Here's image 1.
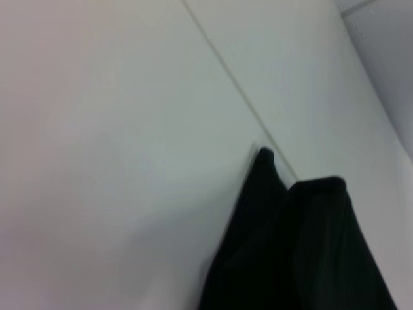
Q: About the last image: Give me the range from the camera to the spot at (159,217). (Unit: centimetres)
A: 20.8 cm.
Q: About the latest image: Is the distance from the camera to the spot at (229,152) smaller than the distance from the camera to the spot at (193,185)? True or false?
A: False.
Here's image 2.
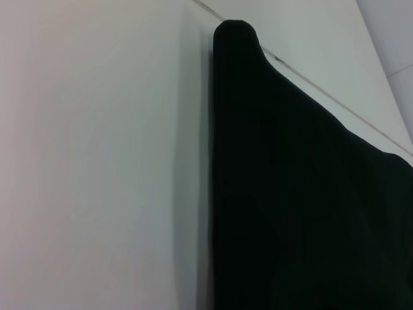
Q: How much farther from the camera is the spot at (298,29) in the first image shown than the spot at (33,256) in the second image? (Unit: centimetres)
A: 40.5 cm.
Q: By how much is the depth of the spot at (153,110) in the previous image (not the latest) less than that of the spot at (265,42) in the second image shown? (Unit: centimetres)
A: 16.0 cm.
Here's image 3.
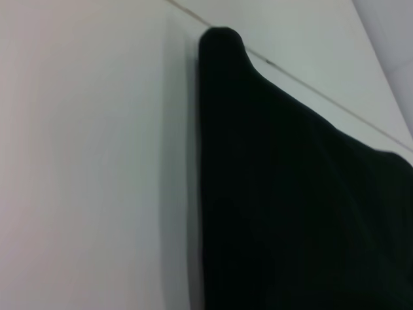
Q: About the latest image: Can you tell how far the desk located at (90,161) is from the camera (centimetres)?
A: 18.3 cm.
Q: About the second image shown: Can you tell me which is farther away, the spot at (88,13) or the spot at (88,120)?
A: The spot at (88,13).
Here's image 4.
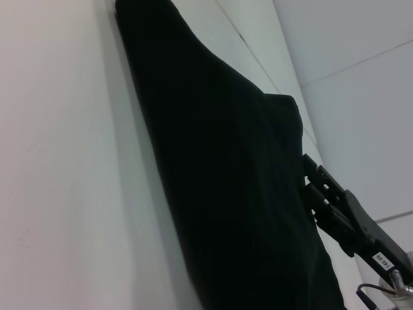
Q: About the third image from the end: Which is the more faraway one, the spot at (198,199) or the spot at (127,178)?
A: The spot at (198,199).
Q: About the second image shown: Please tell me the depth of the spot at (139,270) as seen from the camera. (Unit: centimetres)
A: 17.3 cm.
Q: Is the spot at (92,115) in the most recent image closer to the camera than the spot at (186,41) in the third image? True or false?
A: True.
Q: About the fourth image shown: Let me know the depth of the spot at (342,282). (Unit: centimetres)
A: 60.7 cm.
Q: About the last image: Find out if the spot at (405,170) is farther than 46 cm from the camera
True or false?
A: True.
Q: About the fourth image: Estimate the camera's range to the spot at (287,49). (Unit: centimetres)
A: 103.3 cm.
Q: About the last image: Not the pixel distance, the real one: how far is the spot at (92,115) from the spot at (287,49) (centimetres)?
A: 93.1 cm.
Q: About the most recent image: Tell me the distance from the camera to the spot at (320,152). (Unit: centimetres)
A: 94.9 cm.
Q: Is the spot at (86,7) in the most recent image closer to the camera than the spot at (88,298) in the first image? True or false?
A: False.
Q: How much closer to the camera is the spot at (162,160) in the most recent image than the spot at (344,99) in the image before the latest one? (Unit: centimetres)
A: 30.7 cm.
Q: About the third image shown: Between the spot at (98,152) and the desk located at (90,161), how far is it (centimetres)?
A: 0.8 cm.
